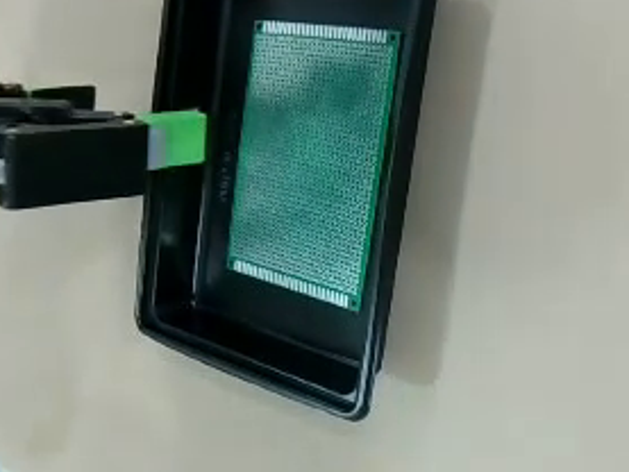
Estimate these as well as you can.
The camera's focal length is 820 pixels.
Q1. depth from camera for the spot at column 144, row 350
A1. About 44.3 cm.

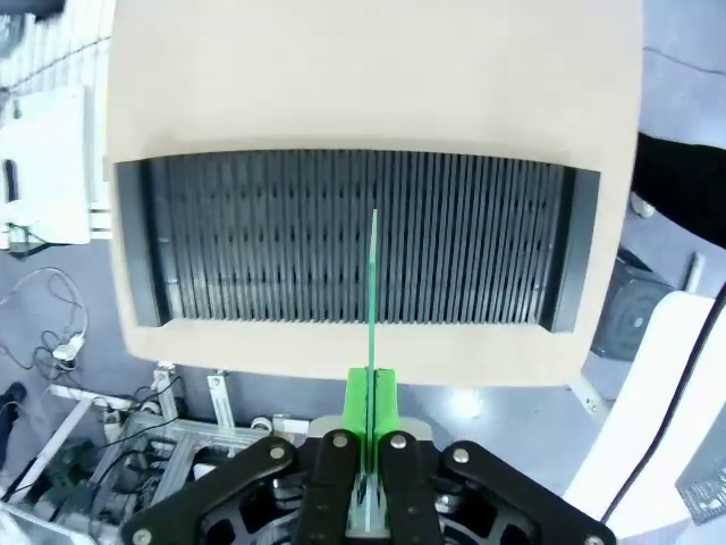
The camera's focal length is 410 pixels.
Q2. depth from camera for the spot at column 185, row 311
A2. About 41.9 cm.

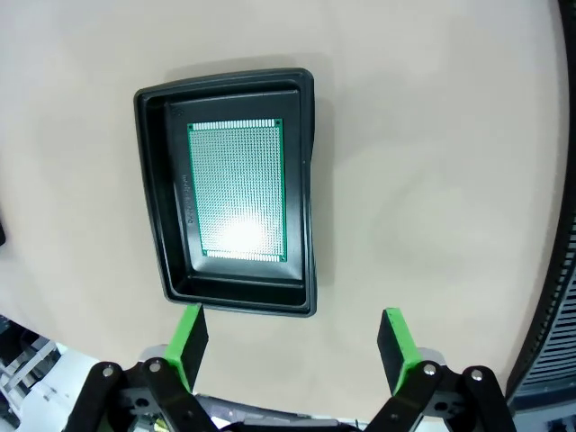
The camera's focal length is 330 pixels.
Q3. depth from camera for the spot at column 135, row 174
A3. About 27.8 cm.

